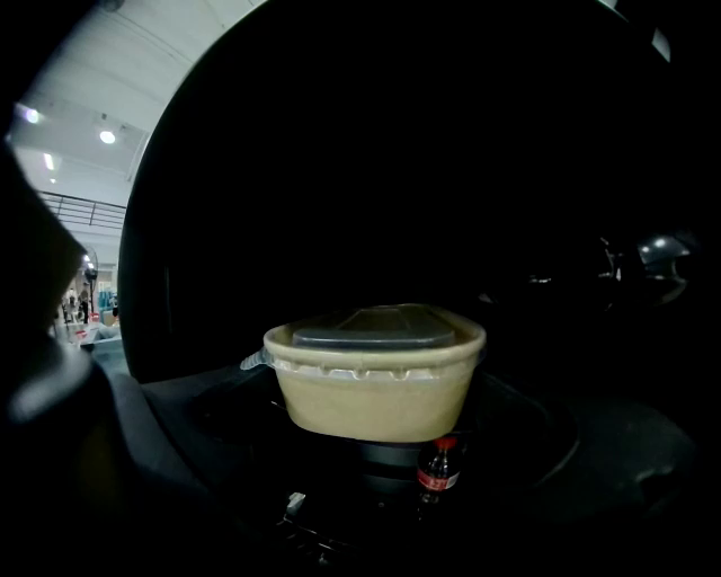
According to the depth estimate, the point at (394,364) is 0.068 meters from the camera.
